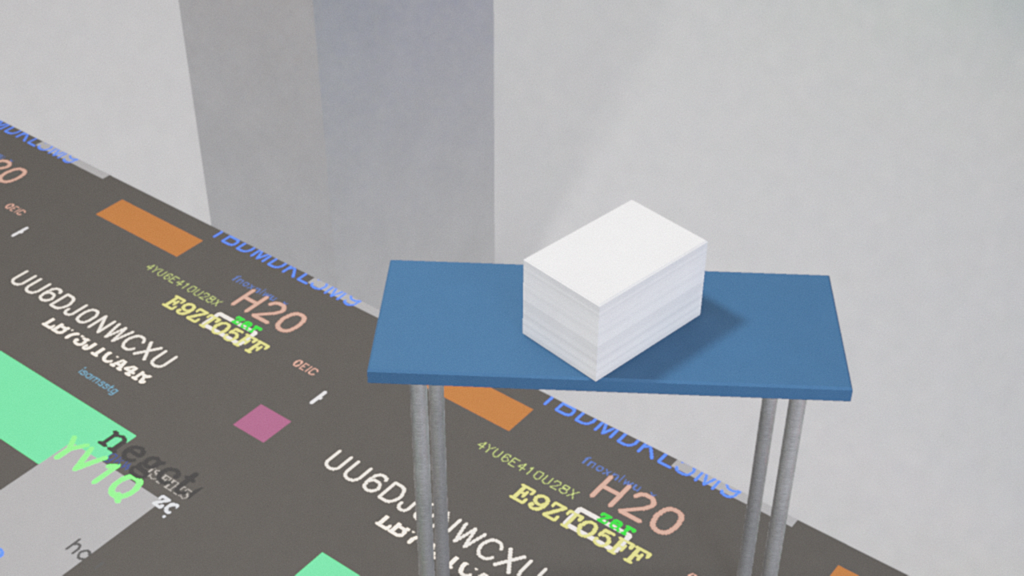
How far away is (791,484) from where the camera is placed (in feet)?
2.110

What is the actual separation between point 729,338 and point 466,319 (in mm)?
115

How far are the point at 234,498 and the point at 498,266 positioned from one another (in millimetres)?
267

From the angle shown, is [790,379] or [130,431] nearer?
[790,379]

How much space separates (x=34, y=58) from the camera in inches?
104.81

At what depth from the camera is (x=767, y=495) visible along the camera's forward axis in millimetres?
1769

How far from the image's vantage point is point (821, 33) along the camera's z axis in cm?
275.5

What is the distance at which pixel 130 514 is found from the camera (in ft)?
2.725

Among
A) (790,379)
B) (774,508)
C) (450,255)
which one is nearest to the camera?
(790,379)

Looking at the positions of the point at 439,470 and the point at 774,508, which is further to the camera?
the point at 439,470

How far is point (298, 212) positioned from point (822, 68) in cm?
131.5

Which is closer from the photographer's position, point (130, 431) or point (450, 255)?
point (130, 431)

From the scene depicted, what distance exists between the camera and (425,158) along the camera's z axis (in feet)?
5.673

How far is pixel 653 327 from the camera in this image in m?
0.616

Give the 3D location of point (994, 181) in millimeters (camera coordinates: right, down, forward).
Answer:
(782, -173, 2340)

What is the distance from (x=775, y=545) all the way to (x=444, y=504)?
18.0cm

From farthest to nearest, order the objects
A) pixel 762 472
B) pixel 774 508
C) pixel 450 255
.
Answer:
1. pixel 450 255
2. pixel 762 472
3. pixel 774 508

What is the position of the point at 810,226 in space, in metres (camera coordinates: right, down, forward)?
(0.460, -0.095, 2.234)

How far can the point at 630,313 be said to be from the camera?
597mm

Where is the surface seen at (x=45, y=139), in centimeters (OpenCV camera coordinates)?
(-78.5, -25.0, 243.1)

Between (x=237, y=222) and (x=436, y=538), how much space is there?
3.425 ft

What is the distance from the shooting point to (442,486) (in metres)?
0.745

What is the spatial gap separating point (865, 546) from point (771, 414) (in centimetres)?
106.9
